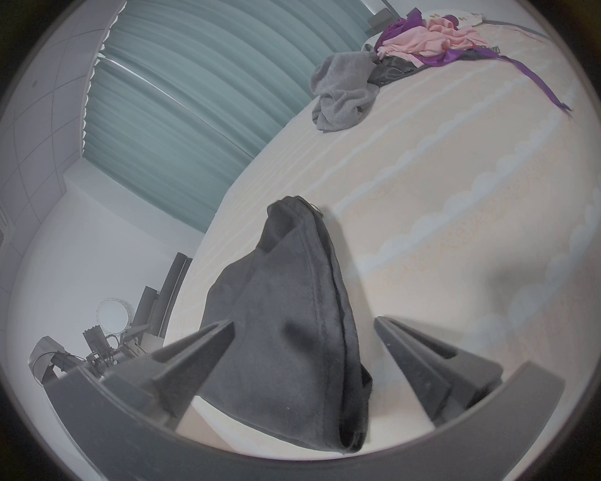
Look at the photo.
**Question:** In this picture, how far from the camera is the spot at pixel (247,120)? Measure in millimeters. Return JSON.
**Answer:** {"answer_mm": 1221}

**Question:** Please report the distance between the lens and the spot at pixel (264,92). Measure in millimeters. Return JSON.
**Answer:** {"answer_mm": 1038}

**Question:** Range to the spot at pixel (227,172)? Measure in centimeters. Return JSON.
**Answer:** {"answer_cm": 162.4}

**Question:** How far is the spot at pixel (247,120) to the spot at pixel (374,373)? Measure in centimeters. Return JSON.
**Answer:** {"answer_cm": 171.5}

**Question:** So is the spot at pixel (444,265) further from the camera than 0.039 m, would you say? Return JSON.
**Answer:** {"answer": true}

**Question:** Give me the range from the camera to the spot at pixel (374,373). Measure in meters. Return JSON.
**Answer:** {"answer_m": 0.074}

